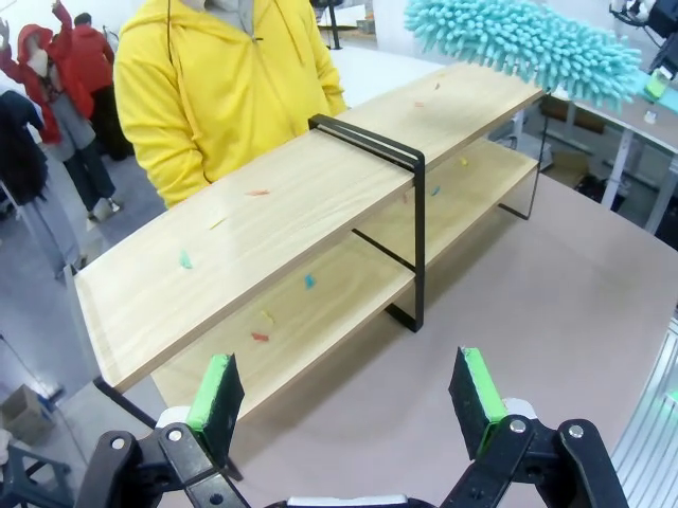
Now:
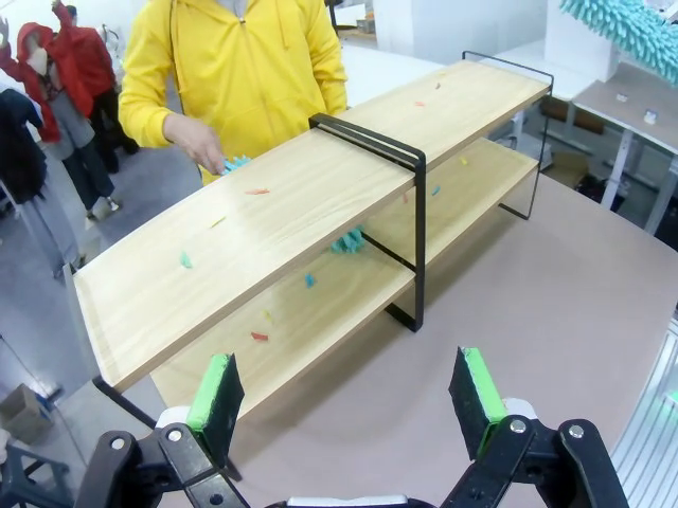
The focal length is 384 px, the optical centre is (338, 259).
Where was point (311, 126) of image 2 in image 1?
[311, 127]
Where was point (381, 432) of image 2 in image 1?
[382, 432]
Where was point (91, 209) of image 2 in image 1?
[92, 210]
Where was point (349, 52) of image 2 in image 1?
[348, 53]
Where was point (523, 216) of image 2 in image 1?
[523, 216]
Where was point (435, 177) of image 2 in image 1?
[435, 177]
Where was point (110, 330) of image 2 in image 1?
[111, 331]
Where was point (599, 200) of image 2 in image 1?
[599, 200]
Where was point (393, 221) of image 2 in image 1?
[393, 222]
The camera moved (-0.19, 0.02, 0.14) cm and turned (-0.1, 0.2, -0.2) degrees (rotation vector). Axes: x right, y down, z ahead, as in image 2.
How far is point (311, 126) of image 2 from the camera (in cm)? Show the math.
In image 1: (311, 127)
Lens distortion: small
Corrected for the turn = (311, 127) rotated by (0.1, -0.2, 0.2) degrees = (310, 126)
Disparity in x = 310 - 311 = -1 px, too small to triangulate
Depth by eye: about 56.3 cm
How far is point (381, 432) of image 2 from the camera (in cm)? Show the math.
In image 1: (382, 432)
Lens distortion: too large to triangulate
Depth by eye: about 56.6 cm
